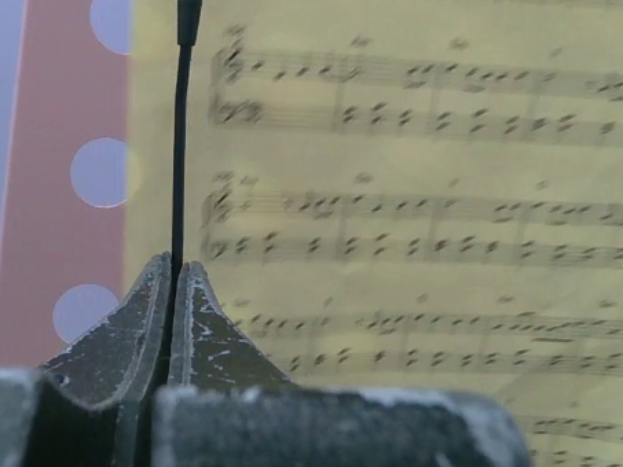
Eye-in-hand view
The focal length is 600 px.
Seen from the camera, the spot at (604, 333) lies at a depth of 233 millimetres.
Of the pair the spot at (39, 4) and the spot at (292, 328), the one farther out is the spot at (292, 328).
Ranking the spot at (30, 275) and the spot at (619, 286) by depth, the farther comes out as the spot at (619, 286).
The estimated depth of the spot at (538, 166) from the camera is 206 millimetres.
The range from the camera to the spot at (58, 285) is 182 millimetres.
